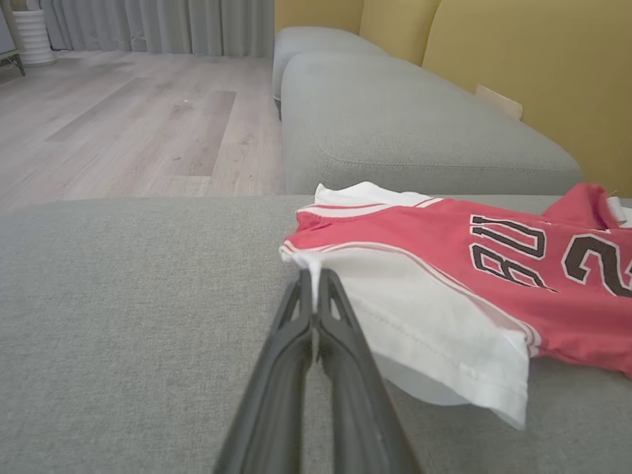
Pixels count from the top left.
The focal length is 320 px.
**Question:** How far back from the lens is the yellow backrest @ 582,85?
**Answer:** ~0.675 meters

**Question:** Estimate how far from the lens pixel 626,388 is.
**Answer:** ~0.179 meters

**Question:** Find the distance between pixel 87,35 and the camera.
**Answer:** ~2.899 meters

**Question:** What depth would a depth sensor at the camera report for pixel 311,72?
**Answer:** ~1.021 meters

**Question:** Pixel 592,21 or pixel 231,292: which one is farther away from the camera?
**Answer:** Pixel 592,21

